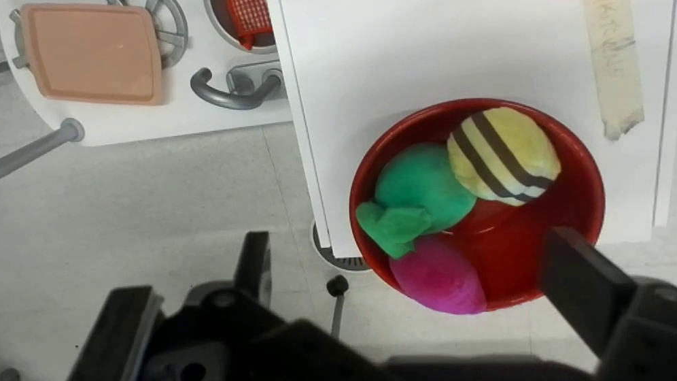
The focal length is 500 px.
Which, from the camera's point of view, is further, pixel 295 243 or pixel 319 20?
pixel 295 243

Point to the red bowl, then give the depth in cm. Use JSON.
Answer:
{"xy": [506, 260], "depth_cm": 37.6}

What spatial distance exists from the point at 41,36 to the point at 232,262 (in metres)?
0.891

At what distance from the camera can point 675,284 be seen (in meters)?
1.272

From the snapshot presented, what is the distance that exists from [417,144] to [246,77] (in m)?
0.477

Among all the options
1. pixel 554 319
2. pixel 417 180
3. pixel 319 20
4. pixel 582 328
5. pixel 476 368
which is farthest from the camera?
pixel 554 319

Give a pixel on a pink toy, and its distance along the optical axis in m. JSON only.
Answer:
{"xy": [438, 278], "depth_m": 0.331}

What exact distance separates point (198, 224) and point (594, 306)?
4.692ft

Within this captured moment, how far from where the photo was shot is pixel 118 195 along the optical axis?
148.6 cm

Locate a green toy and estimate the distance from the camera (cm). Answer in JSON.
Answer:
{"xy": [424, 188], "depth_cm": 32.1}

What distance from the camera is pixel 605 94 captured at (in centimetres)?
33.2

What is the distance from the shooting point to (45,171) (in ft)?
4.903

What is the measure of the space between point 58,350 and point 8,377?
306 millimetres

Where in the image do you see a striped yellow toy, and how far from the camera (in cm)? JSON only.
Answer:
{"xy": [504, 156], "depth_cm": 26.9}

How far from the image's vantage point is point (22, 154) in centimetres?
74.5

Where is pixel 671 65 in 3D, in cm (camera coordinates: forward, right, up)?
(31.8, 20.5, 7.7)

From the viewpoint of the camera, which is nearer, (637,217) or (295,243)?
(637,217)

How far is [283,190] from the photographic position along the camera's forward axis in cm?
137.6

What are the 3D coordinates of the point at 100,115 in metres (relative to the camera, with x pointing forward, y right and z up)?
(0.842, -0.409, 0.129)

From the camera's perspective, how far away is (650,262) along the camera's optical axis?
1257 mm

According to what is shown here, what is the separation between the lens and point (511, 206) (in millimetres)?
380
